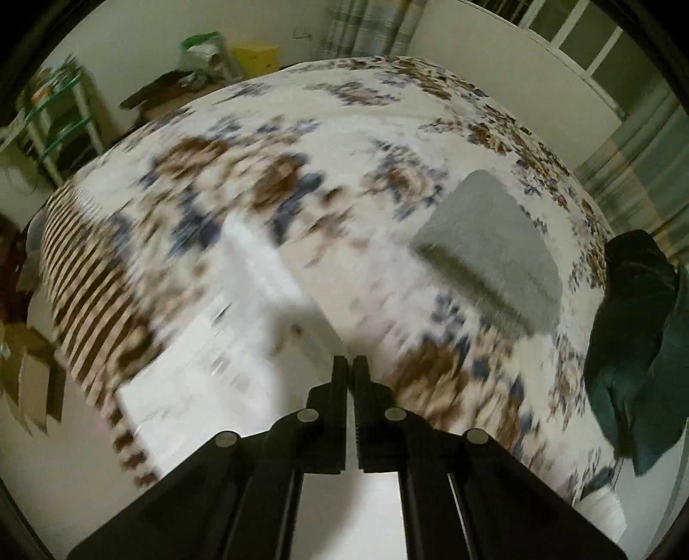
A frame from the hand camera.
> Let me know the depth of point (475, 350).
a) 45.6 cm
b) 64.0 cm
a
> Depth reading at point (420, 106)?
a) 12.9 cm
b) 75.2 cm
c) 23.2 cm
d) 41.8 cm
b
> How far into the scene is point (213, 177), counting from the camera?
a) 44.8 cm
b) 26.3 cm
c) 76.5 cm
a
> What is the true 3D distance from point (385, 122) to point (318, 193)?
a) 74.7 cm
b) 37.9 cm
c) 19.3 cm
b
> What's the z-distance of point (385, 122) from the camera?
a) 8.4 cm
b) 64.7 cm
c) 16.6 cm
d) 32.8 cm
b
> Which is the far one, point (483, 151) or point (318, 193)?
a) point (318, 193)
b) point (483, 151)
b
